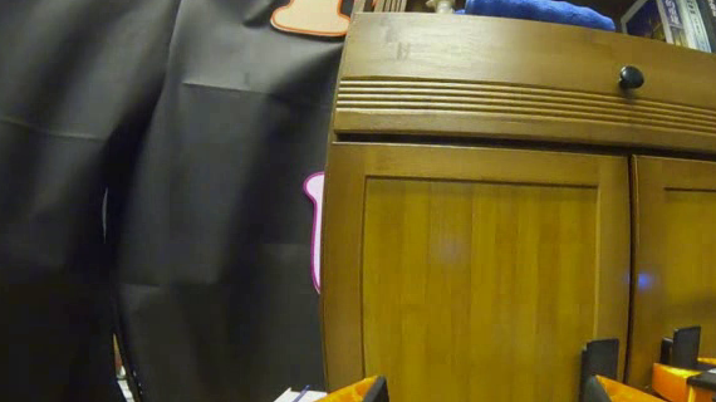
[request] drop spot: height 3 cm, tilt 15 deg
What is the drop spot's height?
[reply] The drop spot's height is 3 cm.
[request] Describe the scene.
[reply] A wooden cabinet with panelled doors and a ridged upper section stands on the right, with a rolled blue item and some books on top. Black sheeting hangs on the left, with parts of pale, colour-edged cutouts showing against it. Orange and black gripper parts are visible along the bottom edge.
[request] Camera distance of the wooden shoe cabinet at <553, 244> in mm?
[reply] 299 mm
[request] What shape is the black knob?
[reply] Small and round
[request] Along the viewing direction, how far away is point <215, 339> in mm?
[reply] 613 mm
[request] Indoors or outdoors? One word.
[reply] Indoors
